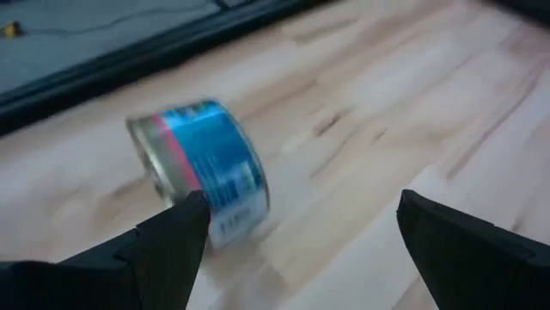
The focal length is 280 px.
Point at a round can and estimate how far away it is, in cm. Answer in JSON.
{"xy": [198, 154], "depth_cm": 12.6}
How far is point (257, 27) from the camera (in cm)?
31.5
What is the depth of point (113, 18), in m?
1.761
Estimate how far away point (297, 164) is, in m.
0.220
